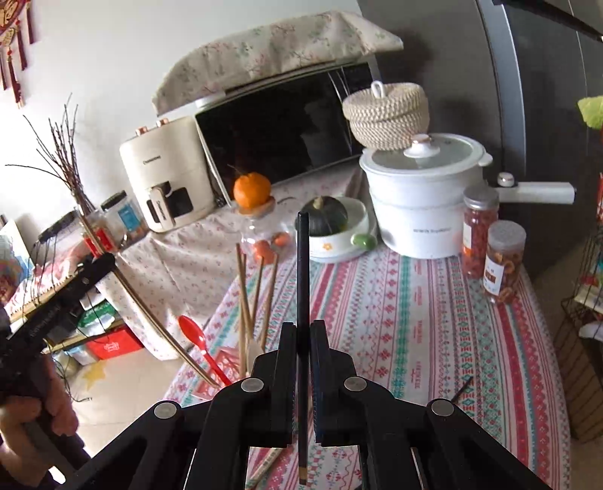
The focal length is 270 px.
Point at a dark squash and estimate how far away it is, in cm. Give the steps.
Location: (328, 219)
Edges: (318, 196), (332, 234)
Size in the image = √((332 − 318)² + (234 − 196)²) = 40 px
Physical size ≈ 8.3 cm
Depth = focal length × physical size / size in the image = 270 × 8.3 / 40 = 56.0 cm
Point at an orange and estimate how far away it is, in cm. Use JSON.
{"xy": [251, 190], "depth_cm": 55.7}
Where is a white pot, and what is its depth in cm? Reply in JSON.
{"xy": [422, 196], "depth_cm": 39.5}
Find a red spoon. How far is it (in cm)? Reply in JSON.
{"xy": [197, 341], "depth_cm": 29.6}
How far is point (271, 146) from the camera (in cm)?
64.1
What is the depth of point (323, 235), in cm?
52.1
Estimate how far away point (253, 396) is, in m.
0.065
